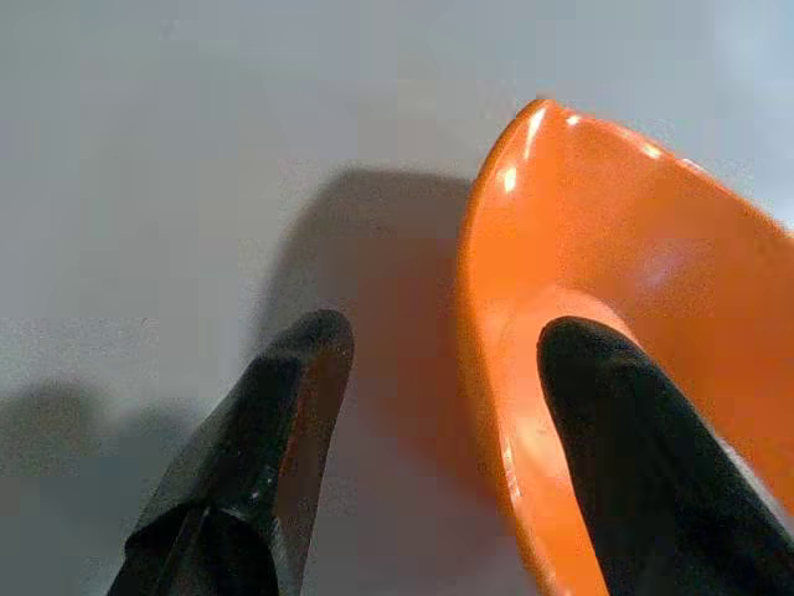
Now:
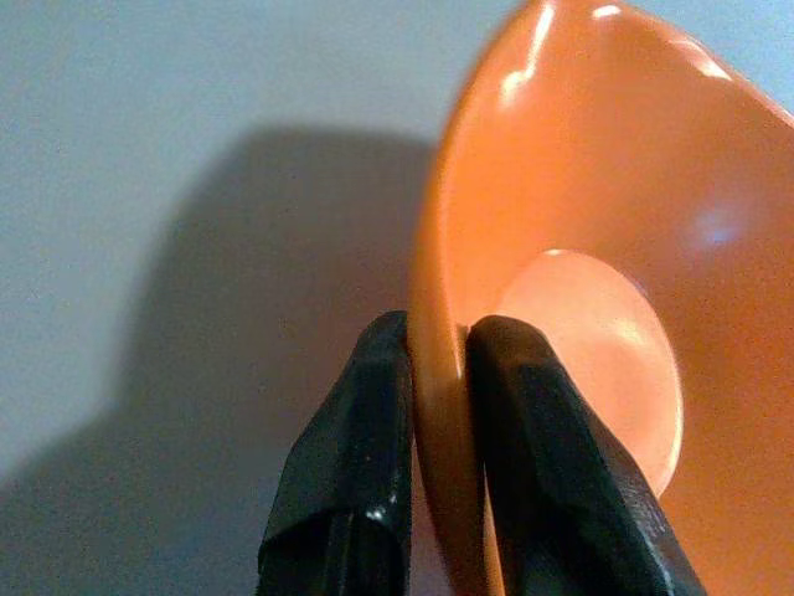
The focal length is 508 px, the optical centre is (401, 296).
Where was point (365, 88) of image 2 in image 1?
[447, 139]
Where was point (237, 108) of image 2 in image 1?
[364, 149]
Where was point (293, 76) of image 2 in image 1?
[400, 128]
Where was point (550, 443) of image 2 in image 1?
on the gripper
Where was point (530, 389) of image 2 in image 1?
on the gripper
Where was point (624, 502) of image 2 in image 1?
on the gripper
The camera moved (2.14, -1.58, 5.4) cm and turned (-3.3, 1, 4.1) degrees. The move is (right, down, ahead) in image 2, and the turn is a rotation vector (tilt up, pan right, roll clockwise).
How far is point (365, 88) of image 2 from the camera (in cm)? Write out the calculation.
Same point in image 1: (447, 139)
Lens distortion: small
Without the rotation = (447, 139) rotated by (3.3, -1, -4.1) degrees = (426, 104)
Parallax in x = 426 − 365 = 61 px
Pixels from centre = 426 − 401 = 25 px
Depth = (focal length × move right − pixels from centre × move ahead) / parallax = (508 × 2.14 − 25 × 5.4) / 61 = (1087.12 − 135) / 61 = 952.12 / 61 = 15.6 cm
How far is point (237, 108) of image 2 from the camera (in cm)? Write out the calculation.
Same point in image 1: (364, 149)
Lens distortion: small
Without the rotation = (364, 149) rotated by (3.3, -1, -4.1) degrees = (343, 120)
Parallax in x = 343 − 237 = 106 px
Pixels from centre = 343 − 401 = -58 px
Depth = (focal length × move right − pixels from centre × move ahead) / parallax = (508 × 2.14 − (-58) × 5.4) / 106 = (1087.12 − (-313.2)) / 106 = 1400.32 / 106 = 13.2 cm
